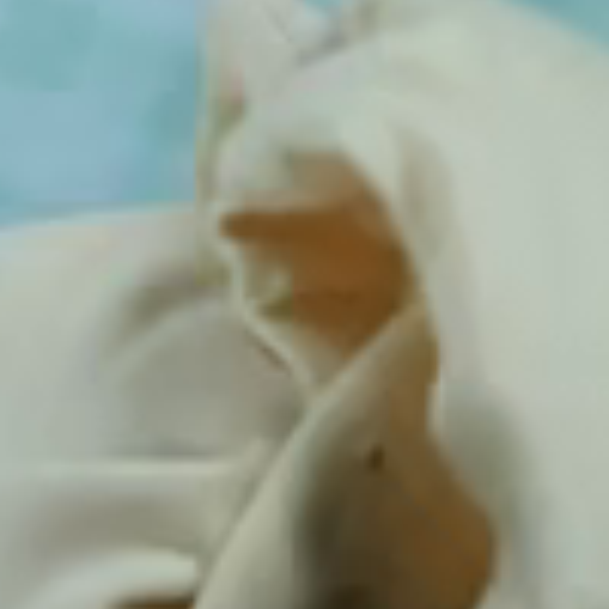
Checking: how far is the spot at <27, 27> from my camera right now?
54.4 centimetres
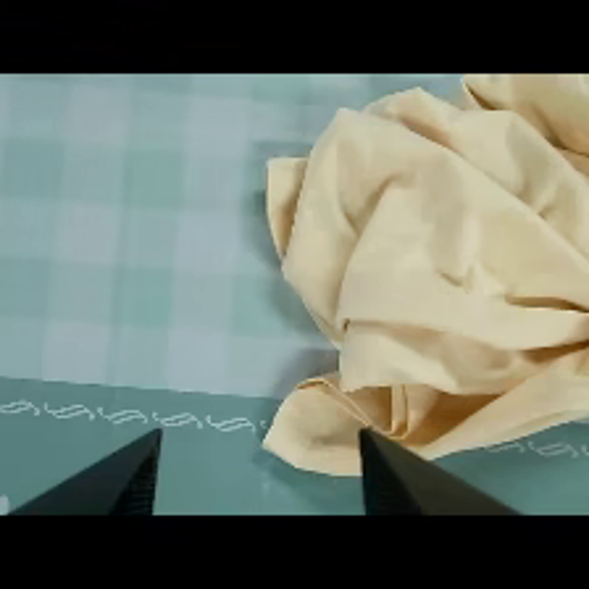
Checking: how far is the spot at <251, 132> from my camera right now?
41.0 centimetres
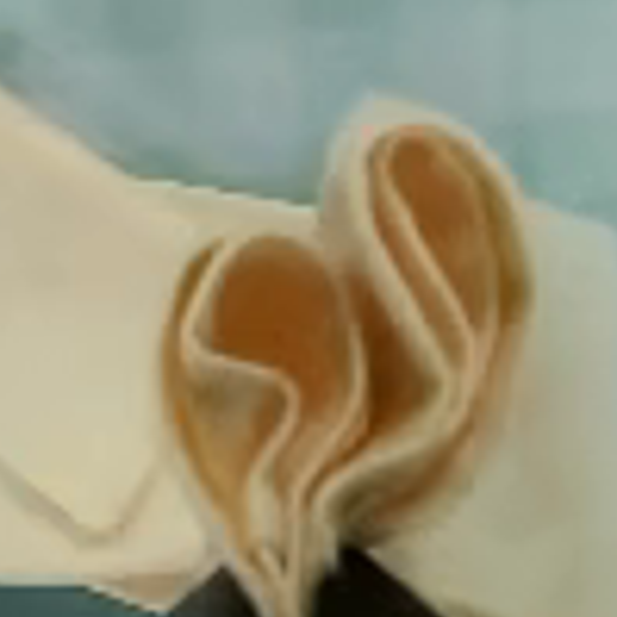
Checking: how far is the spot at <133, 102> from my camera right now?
53.8 centimetres
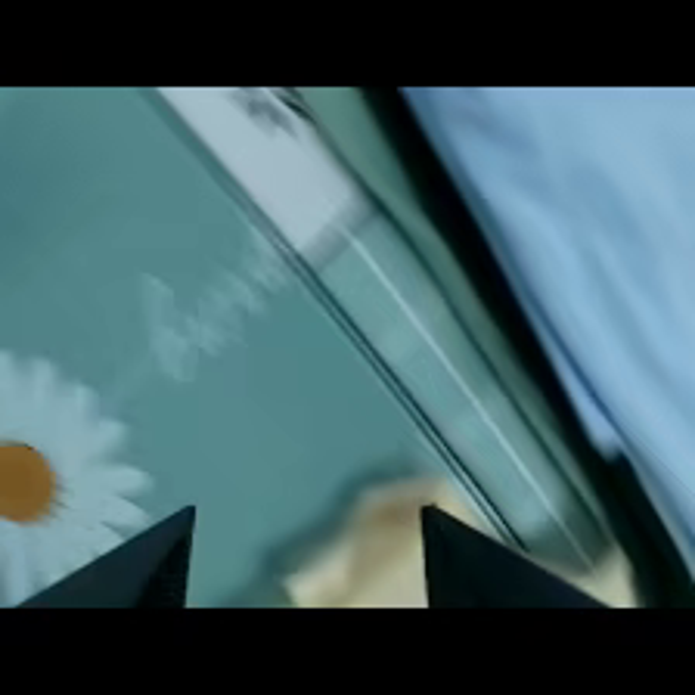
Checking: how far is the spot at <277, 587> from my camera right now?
38.2 centimetres
